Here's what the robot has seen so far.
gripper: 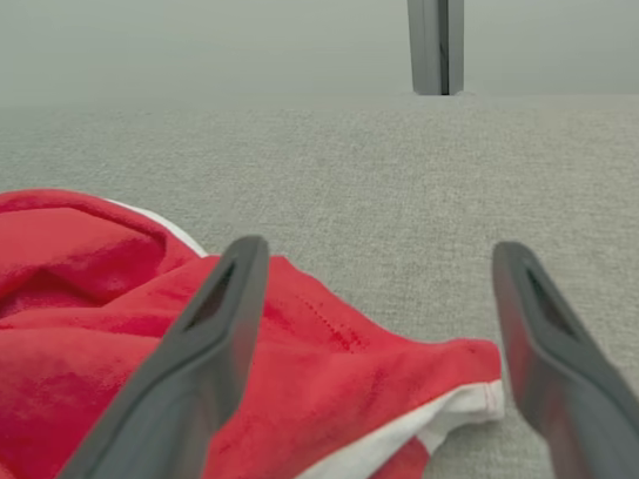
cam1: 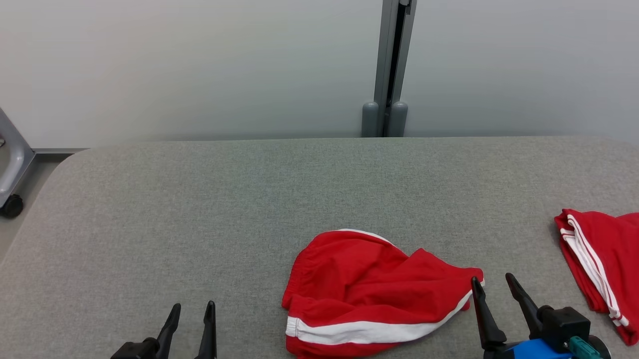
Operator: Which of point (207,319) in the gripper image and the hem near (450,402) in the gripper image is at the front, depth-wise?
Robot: point (207,319) in the gripper image
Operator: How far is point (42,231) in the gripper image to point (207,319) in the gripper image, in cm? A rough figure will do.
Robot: ~16 cm
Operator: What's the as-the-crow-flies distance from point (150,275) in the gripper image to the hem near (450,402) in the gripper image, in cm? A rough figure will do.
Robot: ~12 cm
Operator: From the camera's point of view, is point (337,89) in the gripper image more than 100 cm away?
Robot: no
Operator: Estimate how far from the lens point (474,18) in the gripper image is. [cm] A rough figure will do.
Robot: ~65 cm
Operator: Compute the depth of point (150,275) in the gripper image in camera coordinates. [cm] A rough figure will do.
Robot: ~22 cm
